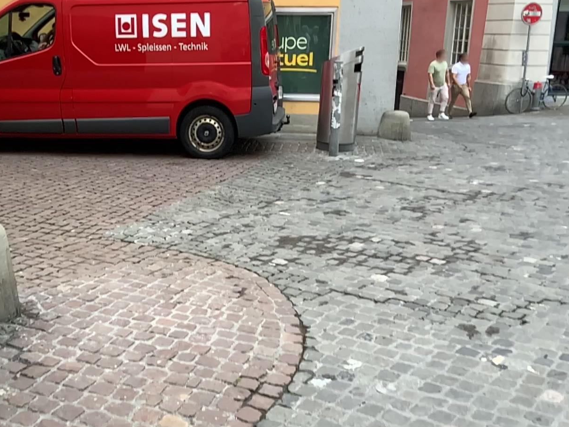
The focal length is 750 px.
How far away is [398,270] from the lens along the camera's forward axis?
4.77 metres

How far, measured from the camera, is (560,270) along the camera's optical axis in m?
4.83

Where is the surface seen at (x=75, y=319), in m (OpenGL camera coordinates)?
(-1.05, -0.53, -3.68)

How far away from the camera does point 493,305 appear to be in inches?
164

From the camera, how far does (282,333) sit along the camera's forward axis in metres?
3.72

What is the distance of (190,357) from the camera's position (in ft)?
11.0

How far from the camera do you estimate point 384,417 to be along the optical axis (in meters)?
2.92

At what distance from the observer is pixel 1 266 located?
355 cm

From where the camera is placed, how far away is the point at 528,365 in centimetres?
341

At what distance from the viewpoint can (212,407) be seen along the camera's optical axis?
295cm

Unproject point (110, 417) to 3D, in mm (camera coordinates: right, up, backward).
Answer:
(-670, -789, -2809)

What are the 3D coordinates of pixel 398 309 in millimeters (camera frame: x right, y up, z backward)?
(615, -518, -4100)

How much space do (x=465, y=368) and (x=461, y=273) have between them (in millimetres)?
1433
